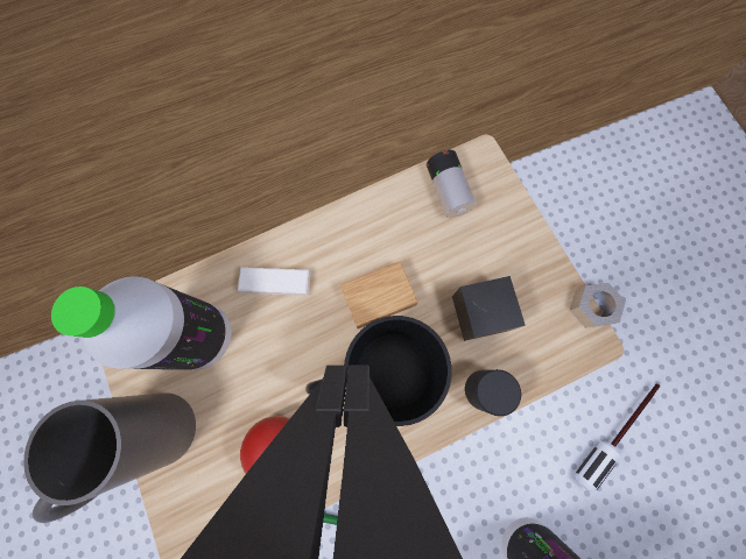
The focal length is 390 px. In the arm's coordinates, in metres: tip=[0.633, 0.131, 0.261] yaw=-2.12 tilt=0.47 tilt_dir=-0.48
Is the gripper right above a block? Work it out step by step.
Block: at (379, 295)
Where the gripper would land: (367, 372)
Gap right in the picture ~ 0.012 m
Gap up in the picture ~ 0.072 m
Picture right, in the arm's axes = (cos(yaw), sin(yaw)) = (cos(-2.12), sin(-2.12)) = (-0.522, -0.853)
Picture up, in the arm's axes = (-sin(yaw), cos(yaw)) = (0.853, -0.522)
Move = gap right * picture right + gap up * picture up = 0.012 * (-0.522, -0.853) + 0.072 * (0.853, -0.522) = (0.055, -0.048) m
New position = tip + move = (0.633, 0.131) + (0.055, -0.048) = (0.688, 0.083) m
Length of the move = sqrt(0.055**2 + (-0.048)**2) = 0.073 m
Lined up (within 0.02 m)? 0.073 >= 0.02, so no
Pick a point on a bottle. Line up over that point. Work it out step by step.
Bottle: at (143, 325)
Where the gripper would land: (367, 372)
Gap right in the picture ~ -0.147 m
Gap up in the picture ~ 0.032 m
Picture right, in the arm's axes = (cos(yaw), sin(yaw)) = (cos(-2.12), sin(-2.12)) = (-0.522, -0.853)
Picture up, in the arm's axes = (-sin(yaw), cos(yaw)) = (0.853, -0.522)
Move = gap right * picture right + gap up * picture up = -0.147 * (-0.522, -0.853) + 0.032 * (0.853, -0.522) = (0.104, 0.109) m
New position = tip + move = (0.633, 0.131) + (0.104, 0.109) = (0.737, 0.240) m
Length of the move = sqrt(0.104**2 + 0.109**2) = 0.151 m
Lined up before moving (within 0.02 m)? 0.151 >= 0.02, so no
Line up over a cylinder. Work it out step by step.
Cylinder: at (493, 391)
Where the gripper would land: (367, 372)
Gap right in the picture ~ 0.106 m
Gap up in the picture ~ -0.016 m
Picture right, in the arm's axes = (cos(yaw), sin(yaw)) = (cos(-2.12), sin(-2.12)) = (-0.522, -0.853)
Picture up, in the arm's axes = (-sin(yaw), cos(yaw)) = (0.853, -0.522)
Move = gap right * picture right + gap up * picture up = 0.106 * (-0.522, -0.853) + (-0.016) * (0.853, -0.522) = (-0.069, -0.082) m
New position = tip + move = (0.633, 0.131) + (-0.069, -0.082) = (0.564, 0.049) m
Length of the move = sqrt((-0.069)**2 + (-0.082)**2) = 0.107 m
Lined up before moving (within 0.02 m)? 0.107 >= 0.02, so no
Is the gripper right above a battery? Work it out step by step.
Battery: at (451, 184)
Where the gripper would land: (367, 372)
Gap right in the picture ~ 0.085 m
Gap up in the picture ~ 0.181 m
Picture right, in the arm's axes = (cos(yaw), sin(yaw)) = (cos(-2.12), sin(-2.12)) = (-0.522, -0.853)
Picture up, in the arm's axes = (-sin(yaw), cos(yaw)) = (0.853, -0.522)
Move = gap right * picture right + gap up * picture up = 0.085 * (-0.522, -0.853) + 0.181 * (0.853, -0.522) = (0.110, -0.167) m
New position = tip + move = (0.633, 0.131) + (0.110, -0.167) = (0.743, -0.036) m
Length of the move = sqrt(0.110**2 + (-0.167)**2) = 0.200 m
Lined up (within 0.02 m)? 0.200 >= 0.02, so no
